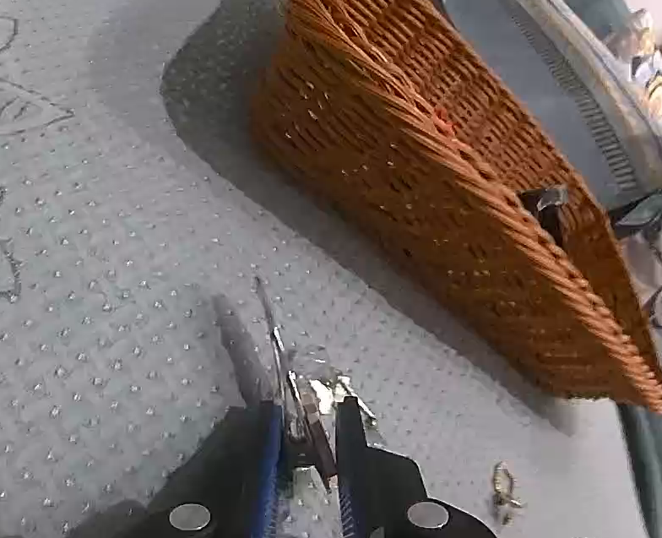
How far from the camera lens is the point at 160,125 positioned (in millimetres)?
158

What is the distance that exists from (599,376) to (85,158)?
9.73 inches

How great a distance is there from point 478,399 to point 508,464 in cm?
3.3

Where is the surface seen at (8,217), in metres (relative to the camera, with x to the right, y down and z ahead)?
(-0.075, -0.013, 0.104)

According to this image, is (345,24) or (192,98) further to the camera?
(192,98)

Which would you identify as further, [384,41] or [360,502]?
[384,41]

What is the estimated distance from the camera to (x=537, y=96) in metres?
0.675

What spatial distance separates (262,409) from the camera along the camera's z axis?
118 mm

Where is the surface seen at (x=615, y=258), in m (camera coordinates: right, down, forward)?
(0.204, -0.009, 0.332)

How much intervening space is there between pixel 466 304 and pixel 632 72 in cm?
129.3

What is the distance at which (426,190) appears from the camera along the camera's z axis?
6.69 inches

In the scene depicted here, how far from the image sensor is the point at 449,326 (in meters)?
0.226

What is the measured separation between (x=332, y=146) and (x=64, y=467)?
128 mm

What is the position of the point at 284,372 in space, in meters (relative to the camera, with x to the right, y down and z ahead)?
(-0.012, 0.028, 0.139)

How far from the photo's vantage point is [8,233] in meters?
0.102

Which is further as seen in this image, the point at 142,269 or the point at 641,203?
the point at 641,203

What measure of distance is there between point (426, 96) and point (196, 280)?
22.8 cm

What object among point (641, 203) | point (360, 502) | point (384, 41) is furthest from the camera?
point (641, 203)

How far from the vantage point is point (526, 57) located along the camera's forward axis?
2.375ft

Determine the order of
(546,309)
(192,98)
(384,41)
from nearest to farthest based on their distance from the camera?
(192,98) → (546,309) → (384,41)

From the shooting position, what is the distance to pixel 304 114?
0.542 ft

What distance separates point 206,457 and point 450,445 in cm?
10.4

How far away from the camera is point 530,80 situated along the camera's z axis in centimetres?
69.7
